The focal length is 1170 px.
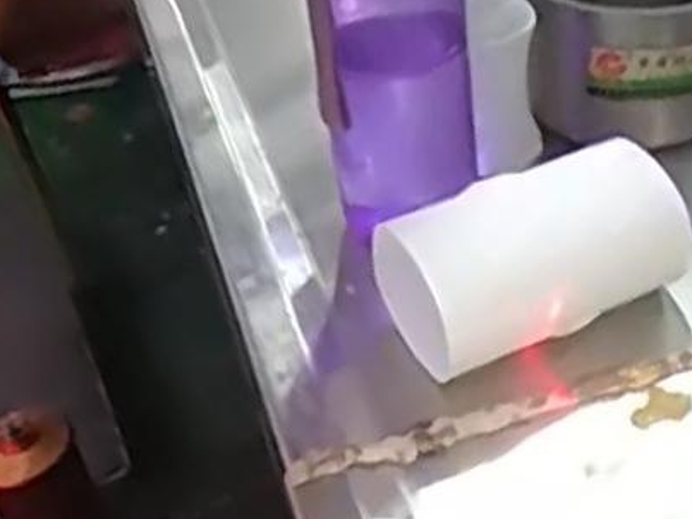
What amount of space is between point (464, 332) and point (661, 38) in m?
0.208

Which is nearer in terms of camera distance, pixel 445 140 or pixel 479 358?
pixel 479 358

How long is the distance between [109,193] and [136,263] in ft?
0.524

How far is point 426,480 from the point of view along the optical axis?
0.491 m

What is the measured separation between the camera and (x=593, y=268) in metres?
0.511

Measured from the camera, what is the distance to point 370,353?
555 millimetres

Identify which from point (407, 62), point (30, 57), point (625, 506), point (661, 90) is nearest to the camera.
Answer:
point (625, 506)

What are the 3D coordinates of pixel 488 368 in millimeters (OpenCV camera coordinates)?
(63, 48, 515)

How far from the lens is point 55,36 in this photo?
1480mm

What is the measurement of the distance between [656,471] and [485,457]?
0.073m

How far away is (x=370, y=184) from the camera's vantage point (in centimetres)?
60.4

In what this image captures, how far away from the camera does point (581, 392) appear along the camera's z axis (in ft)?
1.677

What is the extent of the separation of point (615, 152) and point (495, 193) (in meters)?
0.060

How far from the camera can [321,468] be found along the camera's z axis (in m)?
0.479

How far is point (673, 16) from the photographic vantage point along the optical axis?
587mm

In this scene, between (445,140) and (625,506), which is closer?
(625,506)

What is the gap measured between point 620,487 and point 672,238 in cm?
11.6

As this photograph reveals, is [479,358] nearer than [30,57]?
Yes

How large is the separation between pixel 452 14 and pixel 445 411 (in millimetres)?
185

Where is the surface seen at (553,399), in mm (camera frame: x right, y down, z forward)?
(91, 62, 506)

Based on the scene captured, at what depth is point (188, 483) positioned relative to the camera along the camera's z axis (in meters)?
1.263

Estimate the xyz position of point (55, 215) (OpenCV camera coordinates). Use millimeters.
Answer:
(-414, -64, 1777)

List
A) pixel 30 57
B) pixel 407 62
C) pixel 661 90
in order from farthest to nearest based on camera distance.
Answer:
1. pixel 30 57
2. pixel 661 90
3. pixel 407 62
